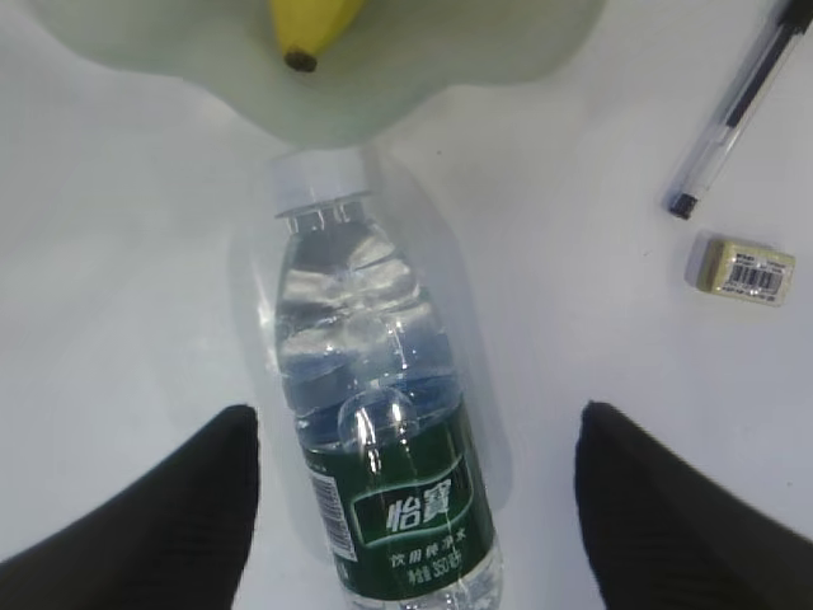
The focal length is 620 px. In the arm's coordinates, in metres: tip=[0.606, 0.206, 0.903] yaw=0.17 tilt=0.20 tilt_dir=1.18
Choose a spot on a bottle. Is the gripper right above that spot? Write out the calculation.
Bottle: at (374, 394)
Going straight down, the gripper lands at: (388, 330)
Offset right in the picture ≈ -0.005 m
Offset up in the picture ≈ -0.018 m
Picture right, in the arm's axes = (cos(yaw), sin(yaw)) = (cos(0.17), sin(0.17)) = (0.986, 0.169)
Picture up, in the arm's axes = (-sin(yaw), cos(yaw)) = (-0.169, 0.986)
Move = offset right · picture right + offset up · picture up = -0.005 · (0.986, 0.169) + (-0.018) · (-0.169, 0.986) = (-0.002, -0.019) m
Goal = tip + move = (0.606, 0.206) + (-0.002, -0.019) = (0.604, 0.187) m
Length of the move = √((-0.002)² + (-0.019)²) = 0.019 m
Lined up (within 0.02 m)? 0.019 < 0.02, so yes
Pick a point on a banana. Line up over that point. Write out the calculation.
Banana: at (309, 26)
Going straight down, the gripper lands at: (388, 330)
Offset right in the picture ≈ -0.024 m
Offset up in the picture ≈ 0.093 m
Picture right, in the arm's axes = (cos(yaw), sin(yaw)) = (cos(0.17), sin(0.17)) = (0.986, 0.169)
Picture up, in the arm's axes = (-sin(yaw), cos(yaw)) = (-0.169, 0.986)
Move = offset right · picture right + offset up · picture up = -0.024 · (0.986, 0.169) + 0.093 · (-0.169, 0.986) = (-0.039, 0.088) m
Goal = tip + move = (0.606, 0.206) + (-0.039, 0.088) = (0.567, 0.294) m
Length of the move = √((-0.039)² + 0.088²) = 0.096 m
Lined up before moving (within 0.02 m)? 0.096 ≥ 0.02, so no
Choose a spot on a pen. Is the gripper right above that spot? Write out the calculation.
Pen: at (794, 19)
Going straight down, the gripper lands at: (388, 330)
Offset right in the picture ≈ 0.159 m
Offset up in the picture ≈ 0.108 m
Picture right, in the arm's axes = (cos(yaw), sin(yaw)) = (cos(0.17), sin(0.17)) = (0.986, 0.169)
Picture up, in the arm's axes = (-sin(yaw), cos(yaw)) = (-0.169, 0.986)
Move = offset right · picture right + offset up · picture up = 0.159 · (0.986, 0.169) + 0.108 · (-0.169, 0.986) = (0.139, 0.133) m
Goal = tip + move = (0.606, 0.206) + (0.139, 0.133) = (0.745, 0.339) m
Length of the move = √(0.139² + 0.133²) = 0.192 m
Lined up (within 0.02 m)? 0.192 ≥ 0.02, so no
